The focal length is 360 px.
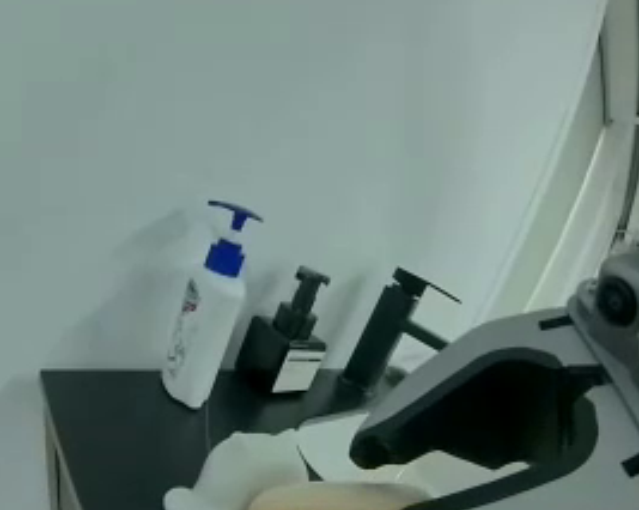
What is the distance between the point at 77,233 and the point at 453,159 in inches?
20.67

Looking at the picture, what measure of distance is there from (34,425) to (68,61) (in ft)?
0.954

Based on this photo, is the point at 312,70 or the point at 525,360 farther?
the point at 312,70

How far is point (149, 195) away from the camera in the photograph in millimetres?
272

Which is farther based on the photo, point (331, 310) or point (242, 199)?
point (331, 310)

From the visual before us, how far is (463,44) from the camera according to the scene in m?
0.486

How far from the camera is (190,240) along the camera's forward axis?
30.9cm

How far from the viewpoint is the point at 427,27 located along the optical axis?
42.5cm

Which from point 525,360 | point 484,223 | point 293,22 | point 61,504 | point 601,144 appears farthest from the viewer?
point 601,144

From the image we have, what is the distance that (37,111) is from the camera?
0.199m

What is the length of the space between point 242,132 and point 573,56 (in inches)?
38.57

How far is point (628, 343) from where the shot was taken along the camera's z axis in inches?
4.15

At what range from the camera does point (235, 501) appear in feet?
0.496

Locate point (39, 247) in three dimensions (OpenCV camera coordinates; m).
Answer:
(-0.198, -0.014, 0.221)

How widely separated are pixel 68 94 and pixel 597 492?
331 millimetres

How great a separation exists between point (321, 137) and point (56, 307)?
291 mm

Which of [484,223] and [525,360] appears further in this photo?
[484,223]

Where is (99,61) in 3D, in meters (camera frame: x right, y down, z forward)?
(-0.143, -0.138, 0.217)

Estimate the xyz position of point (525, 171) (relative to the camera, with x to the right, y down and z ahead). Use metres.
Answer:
(0.481, -0.212, 0.819)

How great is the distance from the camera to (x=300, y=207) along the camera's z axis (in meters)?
0.388

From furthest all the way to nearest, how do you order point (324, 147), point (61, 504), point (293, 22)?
point (324, 147)
point (293, 22)
point (61, 504)

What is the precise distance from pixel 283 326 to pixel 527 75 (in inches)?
27.14

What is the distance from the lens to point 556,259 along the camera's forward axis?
1996 mm
